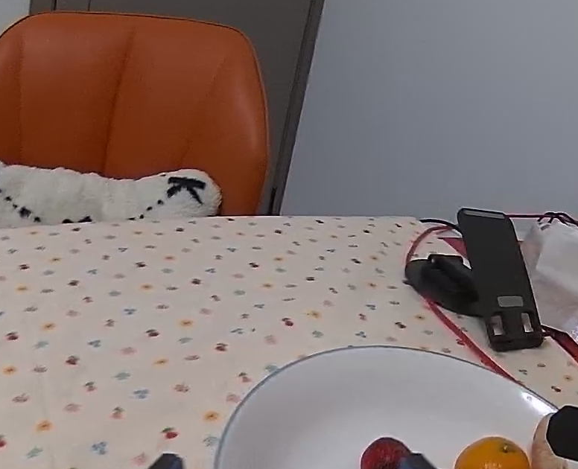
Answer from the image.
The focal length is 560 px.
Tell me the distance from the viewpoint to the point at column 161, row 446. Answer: 248 mm
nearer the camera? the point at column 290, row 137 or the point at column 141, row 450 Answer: the point at column 141, row 450
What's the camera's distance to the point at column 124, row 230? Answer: 453 mm
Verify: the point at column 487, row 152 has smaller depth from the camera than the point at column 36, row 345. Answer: no
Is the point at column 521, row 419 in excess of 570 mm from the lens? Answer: no
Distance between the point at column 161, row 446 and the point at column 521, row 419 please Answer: 191 mm
